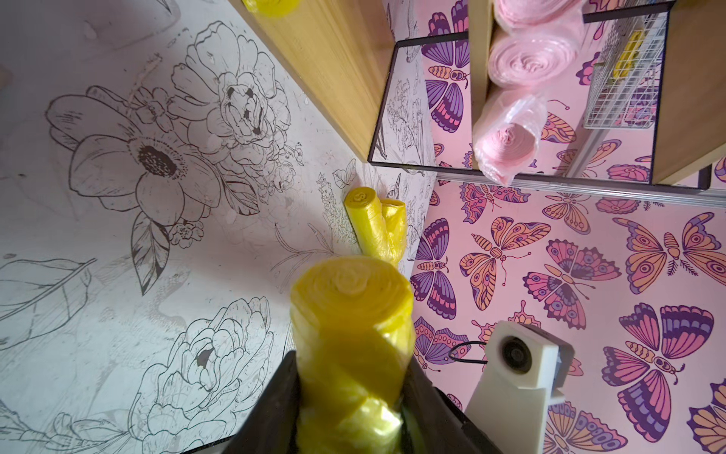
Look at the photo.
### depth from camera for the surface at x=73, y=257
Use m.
About 0.138 metres.

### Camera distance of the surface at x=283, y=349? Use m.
The surface at x=283, y=349 sits about 0.312 metres away.

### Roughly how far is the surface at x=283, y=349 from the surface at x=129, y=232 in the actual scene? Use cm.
Around 21.5 centimetres.

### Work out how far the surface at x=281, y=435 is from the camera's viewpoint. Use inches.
Approximately 2.6 inches.

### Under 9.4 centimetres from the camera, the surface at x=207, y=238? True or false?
False.

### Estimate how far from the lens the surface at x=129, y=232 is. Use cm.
It's about 15.8 centimetres away.

